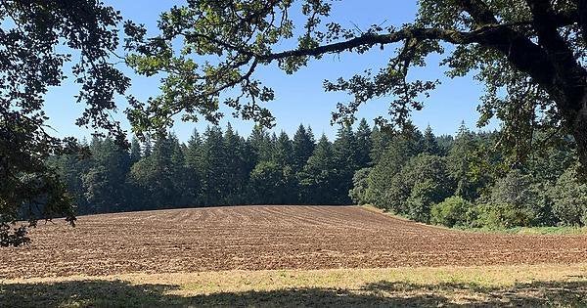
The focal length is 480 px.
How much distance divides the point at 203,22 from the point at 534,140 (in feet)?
29.8

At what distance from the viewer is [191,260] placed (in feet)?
82.6

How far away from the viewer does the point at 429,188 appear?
2808 inches

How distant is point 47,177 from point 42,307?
110 inches

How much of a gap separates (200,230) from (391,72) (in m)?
39.3

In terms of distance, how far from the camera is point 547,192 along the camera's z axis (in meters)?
54.6

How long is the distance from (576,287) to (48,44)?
515 inches

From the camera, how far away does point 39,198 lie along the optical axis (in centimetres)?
1074

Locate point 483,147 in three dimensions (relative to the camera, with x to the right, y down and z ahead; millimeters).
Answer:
(5206, -187, 13102)

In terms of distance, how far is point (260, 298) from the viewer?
37.4ft

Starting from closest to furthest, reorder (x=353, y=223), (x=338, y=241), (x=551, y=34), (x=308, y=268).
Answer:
(x=551, y=34) < (x=308, y=268) < (x=338, y=241) < (x=353, y=223)

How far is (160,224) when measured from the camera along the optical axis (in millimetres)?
54875

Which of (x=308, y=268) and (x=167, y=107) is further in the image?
(x=308, y=268)

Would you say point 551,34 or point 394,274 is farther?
point 394,274

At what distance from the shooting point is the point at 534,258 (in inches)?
997

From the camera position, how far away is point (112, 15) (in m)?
8.90

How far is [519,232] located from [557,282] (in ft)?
117

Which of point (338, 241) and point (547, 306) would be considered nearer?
point (547, 306)

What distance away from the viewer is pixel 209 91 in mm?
9758

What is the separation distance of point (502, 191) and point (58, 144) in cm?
5642

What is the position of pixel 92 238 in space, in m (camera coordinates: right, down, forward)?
(-16.41, 6.87, 39.09)

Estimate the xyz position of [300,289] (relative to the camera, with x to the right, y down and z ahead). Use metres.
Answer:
(0.20, 3.69, 12.99)

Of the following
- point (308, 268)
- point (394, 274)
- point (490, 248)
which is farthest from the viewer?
point (490, 248)
